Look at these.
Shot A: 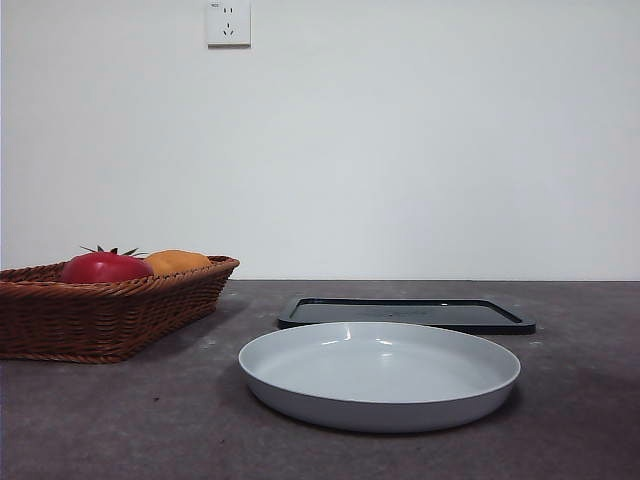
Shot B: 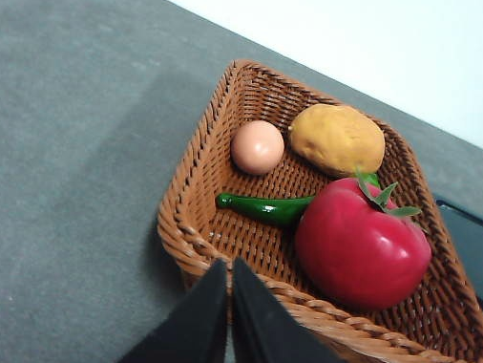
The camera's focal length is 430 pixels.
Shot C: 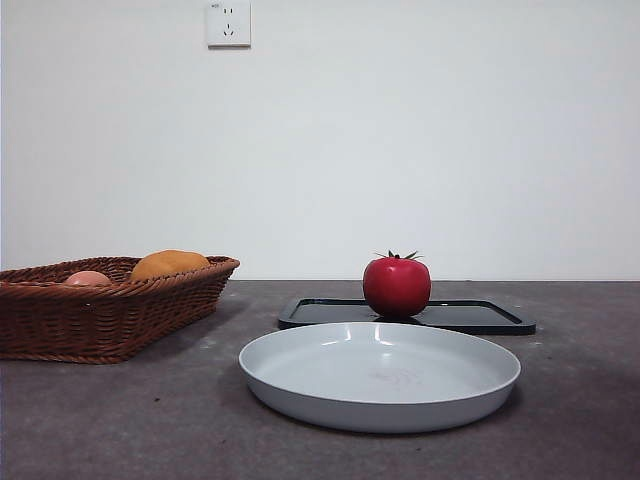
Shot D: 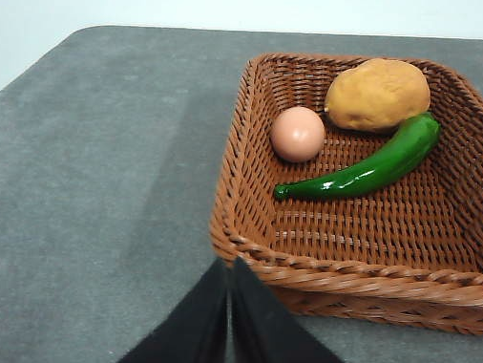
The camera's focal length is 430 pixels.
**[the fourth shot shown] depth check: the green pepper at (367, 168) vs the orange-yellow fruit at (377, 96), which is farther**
the orange-yellow fruit

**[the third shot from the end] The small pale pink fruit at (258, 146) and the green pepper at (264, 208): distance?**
5.6 cm

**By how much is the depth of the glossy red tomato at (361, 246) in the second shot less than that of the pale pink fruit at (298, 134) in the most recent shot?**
8.7 cm

